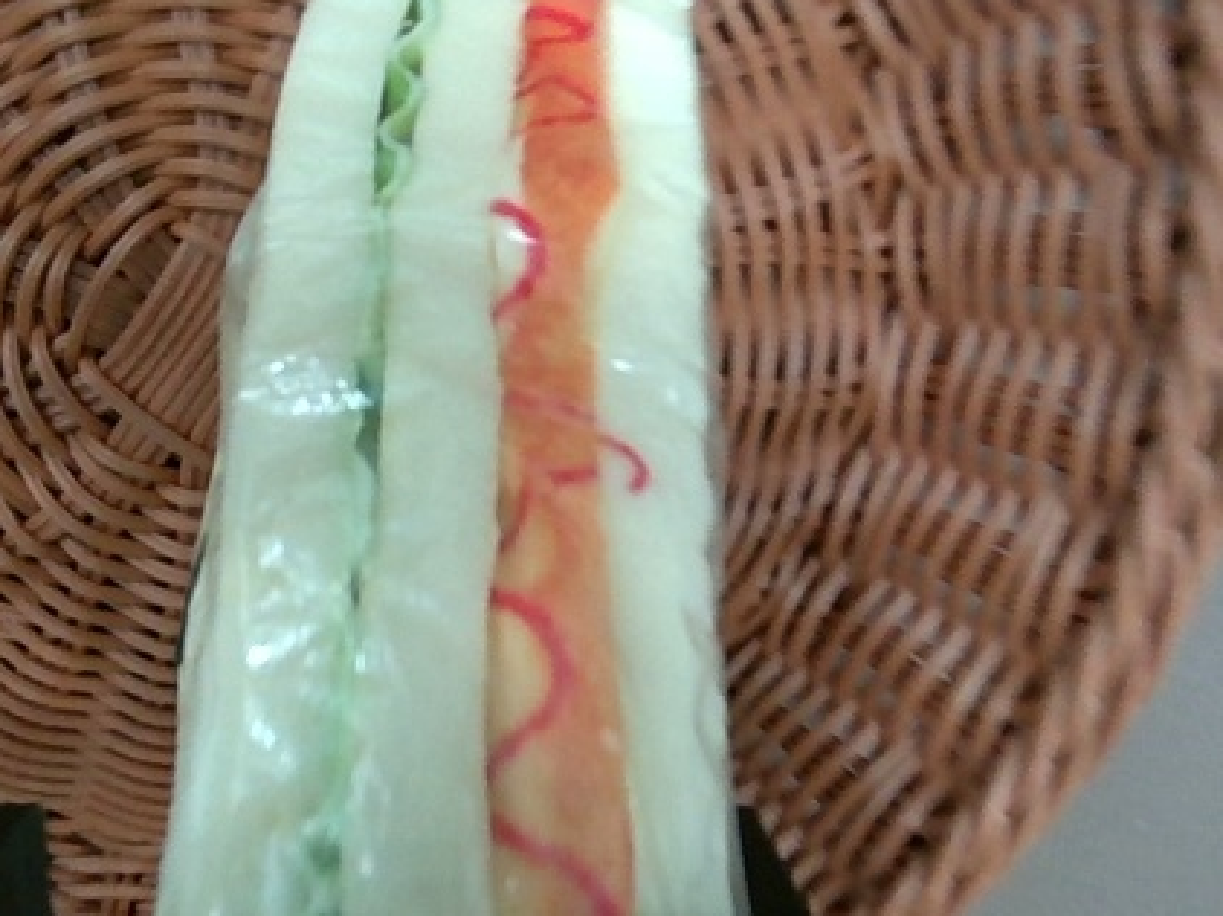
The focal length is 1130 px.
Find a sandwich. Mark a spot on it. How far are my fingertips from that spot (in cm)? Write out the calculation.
Where the fingertips would meet: at (382, 827), depth ≈ 16.3 cm
Sandwich: at (459, 543), depth ≈ 11.0 cm
Ahead = object depth − fingertip depth = 11.0 − 16.3 = -5.3 cm
Right of the fingertips ≈ 1.2 cm
Down from the fingertips ≈ -4.5 cm
Distance = √(ahead² + right² + down²) = √((-5.3)² + 1.2² + (-4.5)²) = 7.1 cm
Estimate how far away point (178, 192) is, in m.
0.177
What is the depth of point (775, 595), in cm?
20.0
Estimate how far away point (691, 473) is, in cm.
11.5
